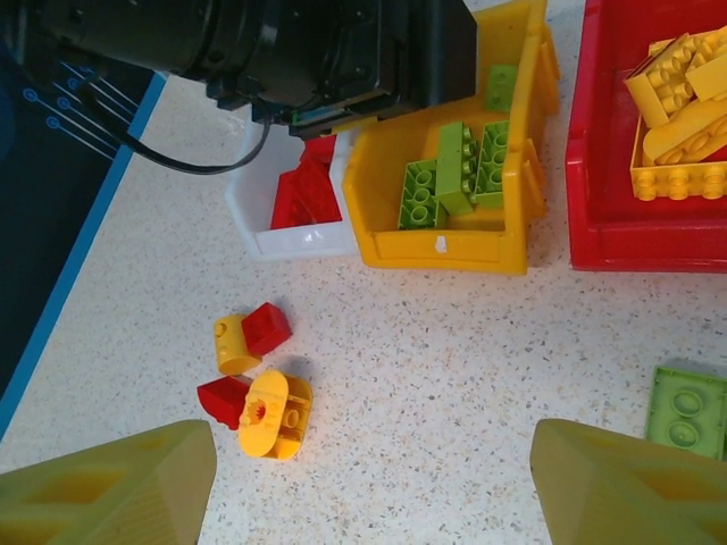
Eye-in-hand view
Measured horizontally, which side edge of the photo is a shorter distance from the yellow cylinder @ [235, 343]: left or right?

left

If the green brick @ [685, 405] is the target, is a leftward correction in the camera view the wrong move?

yes

Which side of the yellow cylinder @ [235, 343], left or right in the camera view, faces away from the green brick @ [685, 405]?

left

